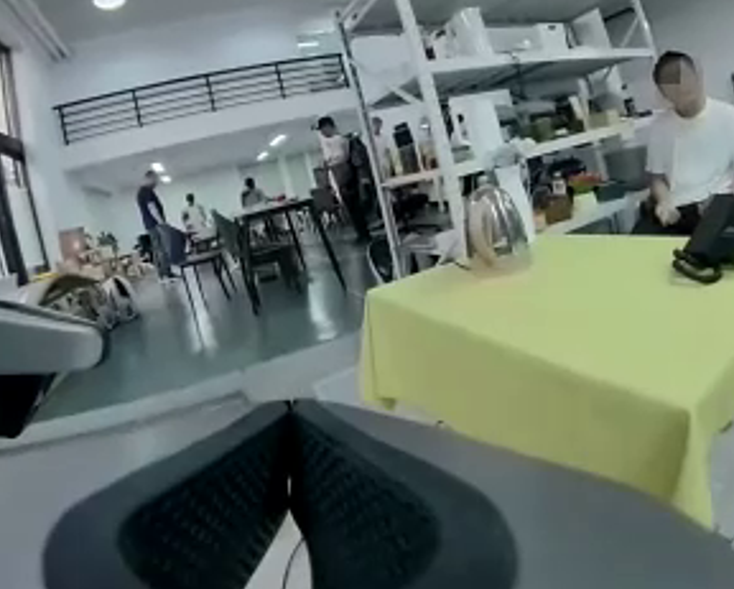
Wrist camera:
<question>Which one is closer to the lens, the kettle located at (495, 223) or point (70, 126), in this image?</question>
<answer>The closer one is the kettle located at (495, 223).</answer>
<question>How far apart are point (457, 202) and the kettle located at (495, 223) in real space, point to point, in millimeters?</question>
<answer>approx 614mm</answer>
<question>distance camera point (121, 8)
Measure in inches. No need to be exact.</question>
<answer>I'd say 181in.</answer>
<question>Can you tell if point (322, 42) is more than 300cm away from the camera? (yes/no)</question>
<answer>yes</answer>
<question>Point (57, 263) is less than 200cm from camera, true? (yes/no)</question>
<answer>no</answer>
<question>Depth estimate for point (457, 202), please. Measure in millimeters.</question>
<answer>That's 1492mm.</answer>
